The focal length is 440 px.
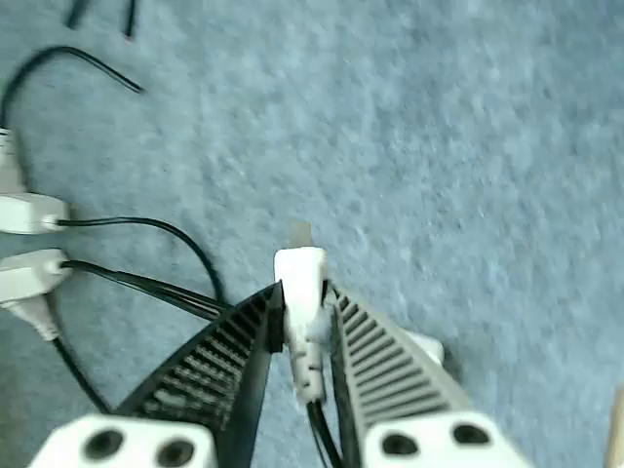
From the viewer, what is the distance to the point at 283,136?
0.733 feet

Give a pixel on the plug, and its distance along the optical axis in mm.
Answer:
[299,273], 131 mm

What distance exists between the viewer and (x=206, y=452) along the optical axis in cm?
7.1

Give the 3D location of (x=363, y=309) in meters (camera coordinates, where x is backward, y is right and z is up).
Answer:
(-0.115, 0.013, -0.020)

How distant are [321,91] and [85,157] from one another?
0.486 feet

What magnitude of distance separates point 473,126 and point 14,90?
0.257 meters

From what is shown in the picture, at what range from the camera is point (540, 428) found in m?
0.223

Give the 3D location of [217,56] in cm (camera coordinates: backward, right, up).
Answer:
(-22.1, -4.7, 8.9)

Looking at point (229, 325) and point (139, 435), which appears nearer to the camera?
point (139, 435)

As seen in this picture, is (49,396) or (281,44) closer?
(281,44)

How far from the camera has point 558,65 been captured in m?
0.182

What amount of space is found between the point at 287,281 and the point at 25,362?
0.946 feet

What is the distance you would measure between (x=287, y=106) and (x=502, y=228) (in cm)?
11.9

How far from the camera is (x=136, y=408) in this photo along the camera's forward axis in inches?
3.25

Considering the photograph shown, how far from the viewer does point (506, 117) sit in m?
0.193

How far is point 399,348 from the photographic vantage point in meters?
0.099

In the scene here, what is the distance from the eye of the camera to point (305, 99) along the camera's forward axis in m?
0.215

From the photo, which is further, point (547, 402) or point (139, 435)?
point (547, 402)
